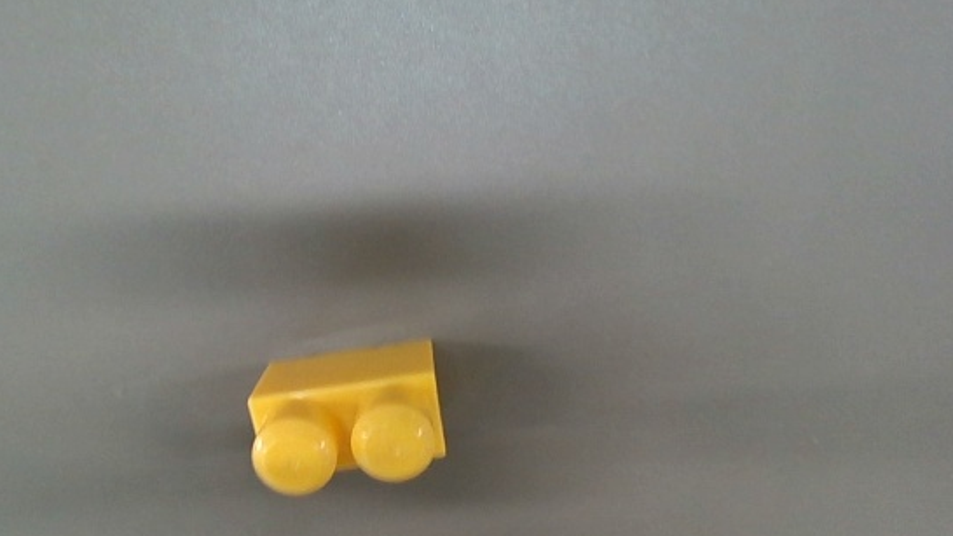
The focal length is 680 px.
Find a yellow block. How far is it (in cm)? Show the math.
Position in the image: (344, 411)
Opposite edges: (255, 431), (439, 407)
Apparent size = √((439 − 255)² + (431 − 407)²) = 186 px
Real size ≈ 6.1 cm
Distance from the camera = focal length × real size / apparent size = 680 × 6.1 / 186 = 22.3 cm
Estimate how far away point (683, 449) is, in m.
0.272
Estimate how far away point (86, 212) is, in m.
0.238
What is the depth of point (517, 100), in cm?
22.9
